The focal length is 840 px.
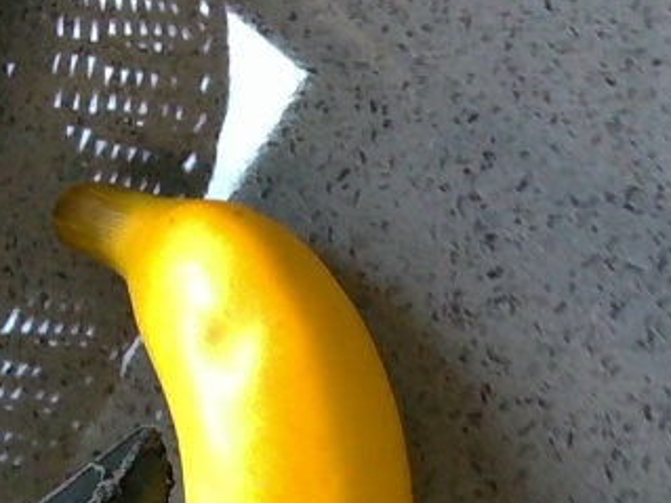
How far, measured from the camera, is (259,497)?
0.137 metres

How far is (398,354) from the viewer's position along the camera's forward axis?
0.557 ft

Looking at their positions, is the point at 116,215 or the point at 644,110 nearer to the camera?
the point at 644,110

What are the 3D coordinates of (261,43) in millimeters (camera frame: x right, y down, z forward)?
(-16, -47, 194)

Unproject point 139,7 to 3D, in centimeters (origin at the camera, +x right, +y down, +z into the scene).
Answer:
(-4.6, -5.8, 20.9)

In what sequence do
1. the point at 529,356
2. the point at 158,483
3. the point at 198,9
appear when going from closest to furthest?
the point at 158,483, the point at 529,356, the point at 198,9

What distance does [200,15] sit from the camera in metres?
0.201

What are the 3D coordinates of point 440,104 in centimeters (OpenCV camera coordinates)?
(2.2, -3.1, 17.5)

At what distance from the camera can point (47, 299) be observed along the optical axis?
208mm

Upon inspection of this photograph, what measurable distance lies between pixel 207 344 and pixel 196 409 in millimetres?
11

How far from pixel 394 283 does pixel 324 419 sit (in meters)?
0.042

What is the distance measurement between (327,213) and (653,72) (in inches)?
2.86

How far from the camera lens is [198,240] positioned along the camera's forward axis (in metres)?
0.159

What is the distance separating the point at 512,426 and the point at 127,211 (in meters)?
0.088

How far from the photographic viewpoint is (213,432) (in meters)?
0.143

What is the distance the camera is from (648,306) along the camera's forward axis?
150mm

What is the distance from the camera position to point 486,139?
0.170 meters

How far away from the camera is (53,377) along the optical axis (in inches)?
7.98

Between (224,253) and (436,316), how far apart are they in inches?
1.73

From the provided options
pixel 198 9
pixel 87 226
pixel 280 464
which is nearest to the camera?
pixel 280 464

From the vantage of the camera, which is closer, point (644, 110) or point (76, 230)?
point (644, 110)

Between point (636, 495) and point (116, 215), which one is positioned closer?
point (636, 495)
